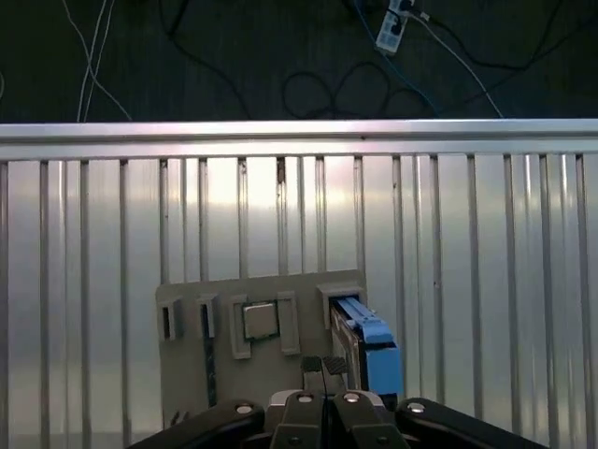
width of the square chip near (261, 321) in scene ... 0.031m.
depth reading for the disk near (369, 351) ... 0.219m.
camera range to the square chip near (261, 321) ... 0.357m.
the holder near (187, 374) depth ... 0.362m.
